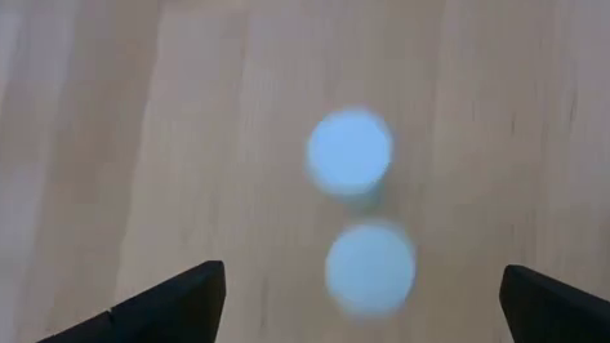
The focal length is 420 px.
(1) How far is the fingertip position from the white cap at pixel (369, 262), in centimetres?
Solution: 1.5 cm
